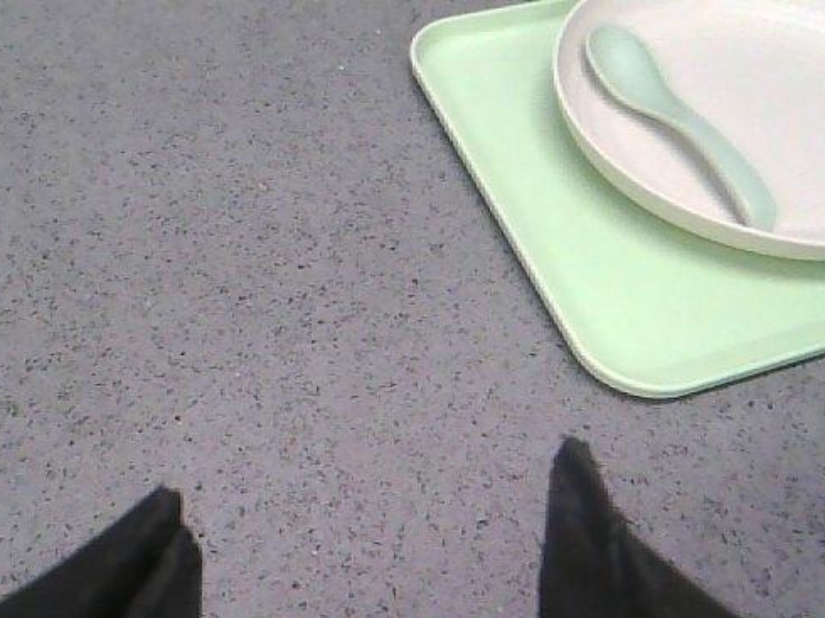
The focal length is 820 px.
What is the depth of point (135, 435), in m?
0.324
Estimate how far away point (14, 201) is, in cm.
39.7
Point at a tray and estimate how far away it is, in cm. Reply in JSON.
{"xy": [638, 303], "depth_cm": 36.7}
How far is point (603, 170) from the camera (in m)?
0.391
